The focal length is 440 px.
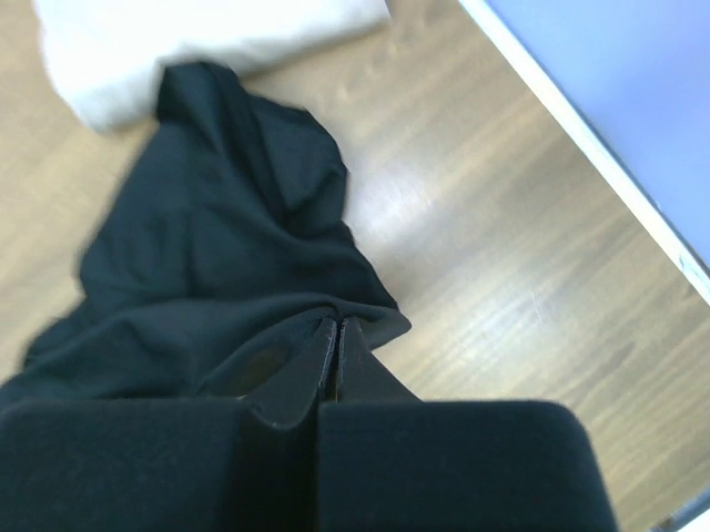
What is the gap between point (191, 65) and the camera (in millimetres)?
265

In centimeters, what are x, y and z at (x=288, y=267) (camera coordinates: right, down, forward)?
(-4.5, 0.0, 28.5)

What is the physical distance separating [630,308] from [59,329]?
41.4 cm

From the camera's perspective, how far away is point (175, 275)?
27.8 cm

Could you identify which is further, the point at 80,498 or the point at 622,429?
the point at 622,429

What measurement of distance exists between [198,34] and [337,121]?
0.112 meters

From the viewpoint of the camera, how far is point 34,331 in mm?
349

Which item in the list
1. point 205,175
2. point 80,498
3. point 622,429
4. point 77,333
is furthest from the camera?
point 622,429

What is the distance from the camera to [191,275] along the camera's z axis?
0.913 feet

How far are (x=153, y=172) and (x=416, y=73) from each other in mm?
201

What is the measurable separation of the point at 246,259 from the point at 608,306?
26.7 centimetres

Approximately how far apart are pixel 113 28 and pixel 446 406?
1.187 ft

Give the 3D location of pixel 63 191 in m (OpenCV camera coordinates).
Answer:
(-0.235, -0.062, 0.344)

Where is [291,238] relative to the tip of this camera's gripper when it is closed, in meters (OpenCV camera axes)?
(-0.037, -0.039, 0.134)

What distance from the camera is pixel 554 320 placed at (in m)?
0.329

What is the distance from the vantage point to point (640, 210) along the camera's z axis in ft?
1.059

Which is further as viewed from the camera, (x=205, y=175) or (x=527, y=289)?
(x=527, y=289)

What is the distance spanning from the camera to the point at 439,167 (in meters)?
0.330

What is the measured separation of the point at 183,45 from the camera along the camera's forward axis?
0.969ft

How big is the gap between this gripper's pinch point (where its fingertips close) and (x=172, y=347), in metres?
0.178

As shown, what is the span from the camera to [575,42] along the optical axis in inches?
12.29

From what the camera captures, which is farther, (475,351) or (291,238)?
(475,351)

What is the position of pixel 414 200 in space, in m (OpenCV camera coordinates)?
(0.043, -0.052, 0.331)

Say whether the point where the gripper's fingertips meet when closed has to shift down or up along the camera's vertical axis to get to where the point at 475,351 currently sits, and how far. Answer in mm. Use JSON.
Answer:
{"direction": "down", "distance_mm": 44}

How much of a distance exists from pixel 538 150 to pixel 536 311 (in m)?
0.122

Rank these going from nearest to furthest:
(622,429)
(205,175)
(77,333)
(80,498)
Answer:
(80,498)
(205,175)
(77,333)
(622,429)

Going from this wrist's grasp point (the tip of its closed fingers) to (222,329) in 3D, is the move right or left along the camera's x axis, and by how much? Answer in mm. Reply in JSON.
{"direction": "left", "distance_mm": 78}
